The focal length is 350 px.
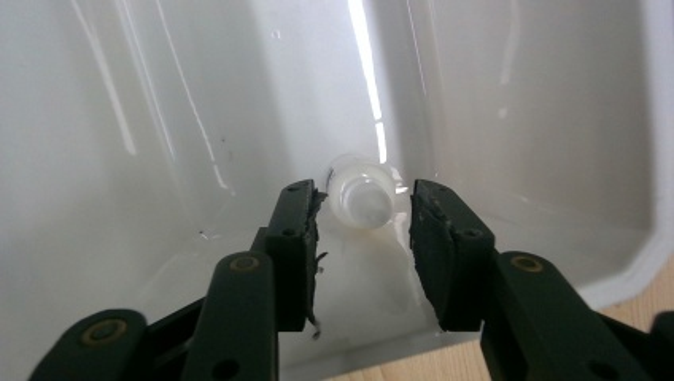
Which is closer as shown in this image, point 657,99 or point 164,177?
point 657,99

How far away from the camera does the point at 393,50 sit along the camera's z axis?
195mm

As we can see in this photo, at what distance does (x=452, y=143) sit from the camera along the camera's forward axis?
20.4 cm

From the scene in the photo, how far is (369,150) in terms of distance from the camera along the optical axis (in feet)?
0.665

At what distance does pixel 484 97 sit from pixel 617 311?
180mm

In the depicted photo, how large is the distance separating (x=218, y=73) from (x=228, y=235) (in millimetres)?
93

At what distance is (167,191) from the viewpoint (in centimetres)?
19.7

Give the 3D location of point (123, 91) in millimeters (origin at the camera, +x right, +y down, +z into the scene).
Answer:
(-116, -55, 187)

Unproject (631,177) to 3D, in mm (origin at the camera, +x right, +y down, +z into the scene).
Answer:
(82, -4, 94)

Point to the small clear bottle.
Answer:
(363, 199)

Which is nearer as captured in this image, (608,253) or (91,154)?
(608,253)

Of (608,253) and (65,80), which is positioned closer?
(608,253)

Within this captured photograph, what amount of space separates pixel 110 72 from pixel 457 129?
19.5 cm

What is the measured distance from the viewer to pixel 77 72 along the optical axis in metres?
0.178

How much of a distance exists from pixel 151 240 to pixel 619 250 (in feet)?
0.698

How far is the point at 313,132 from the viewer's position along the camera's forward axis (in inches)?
7.84

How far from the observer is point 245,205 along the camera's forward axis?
20.3 centimetres

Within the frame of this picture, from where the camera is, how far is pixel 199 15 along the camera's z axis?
0.184 m
